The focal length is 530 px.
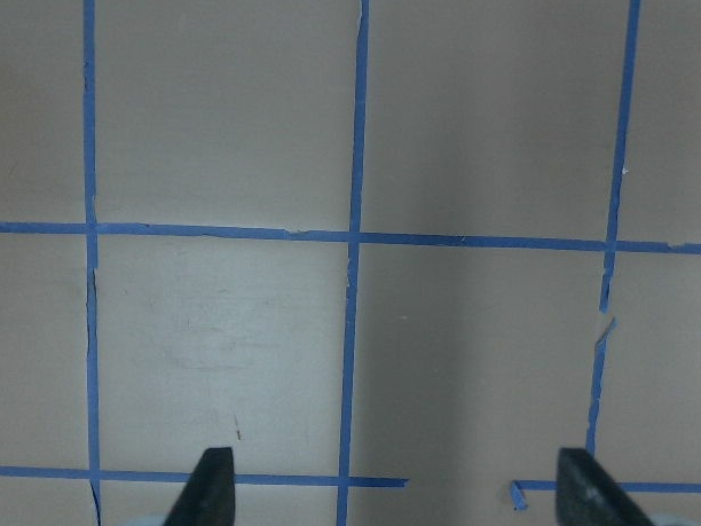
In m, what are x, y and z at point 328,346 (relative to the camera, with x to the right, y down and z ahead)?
(-0.021, 0.079, 0.501)

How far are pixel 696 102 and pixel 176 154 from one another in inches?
18.76

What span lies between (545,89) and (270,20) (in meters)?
0.25

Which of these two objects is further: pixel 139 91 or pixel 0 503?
pixel 0 503

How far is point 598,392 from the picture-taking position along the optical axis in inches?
20.17

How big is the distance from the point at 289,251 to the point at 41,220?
0.741 feet

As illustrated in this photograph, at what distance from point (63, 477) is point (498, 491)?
1.389 ft

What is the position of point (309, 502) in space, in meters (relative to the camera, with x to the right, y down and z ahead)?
(-0.040, 0.234, 0.517)

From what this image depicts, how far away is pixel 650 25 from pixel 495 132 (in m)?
0.17

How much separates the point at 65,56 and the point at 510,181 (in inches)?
16.24

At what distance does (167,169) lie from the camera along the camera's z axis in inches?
18.94

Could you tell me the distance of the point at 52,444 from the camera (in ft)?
1.65

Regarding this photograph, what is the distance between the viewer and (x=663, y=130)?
489 mm

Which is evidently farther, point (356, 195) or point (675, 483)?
point (675, 483)

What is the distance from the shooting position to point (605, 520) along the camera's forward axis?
116 millimetres

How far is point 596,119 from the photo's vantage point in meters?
0.49

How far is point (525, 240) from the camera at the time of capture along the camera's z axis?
1.626 ft

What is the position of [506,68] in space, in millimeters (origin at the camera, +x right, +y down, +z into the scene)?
(140, -175, 480)

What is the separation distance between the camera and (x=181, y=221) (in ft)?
1.59

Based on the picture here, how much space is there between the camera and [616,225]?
19.52 inches

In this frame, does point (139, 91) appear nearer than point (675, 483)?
Yes
